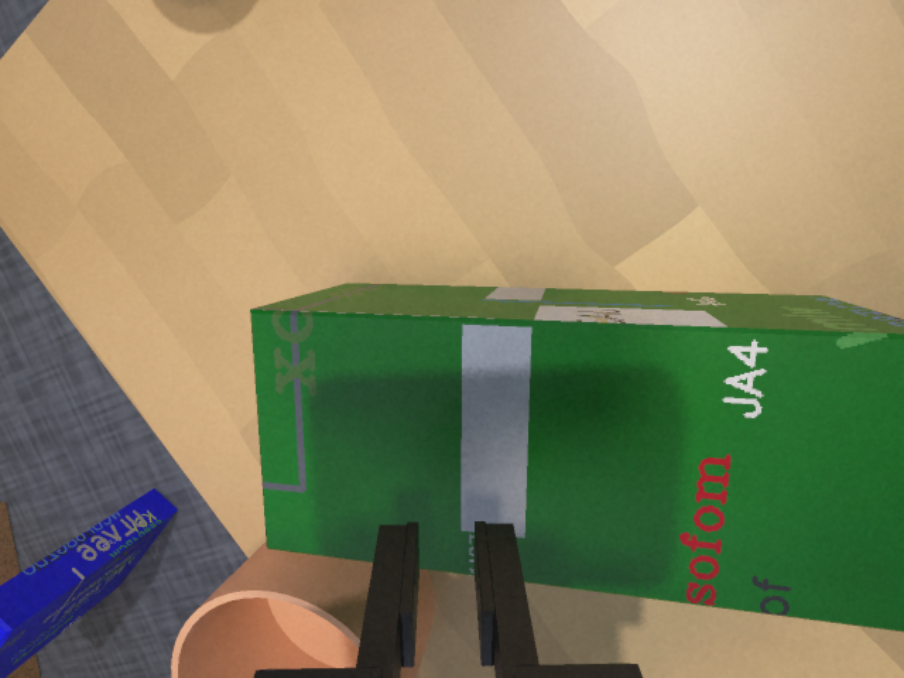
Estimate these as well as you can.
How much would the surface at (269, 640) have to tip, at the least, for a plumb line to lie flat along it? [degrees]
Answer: 2
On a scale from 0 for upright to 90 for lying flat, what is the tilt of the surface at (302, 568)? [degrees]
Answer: 1
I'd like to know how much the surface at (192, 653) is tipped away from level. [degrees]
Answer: 90
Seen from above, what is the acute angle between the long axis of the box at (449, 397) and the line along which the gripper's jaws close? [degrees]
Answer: 1
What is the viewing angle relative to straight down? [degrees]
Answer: 17
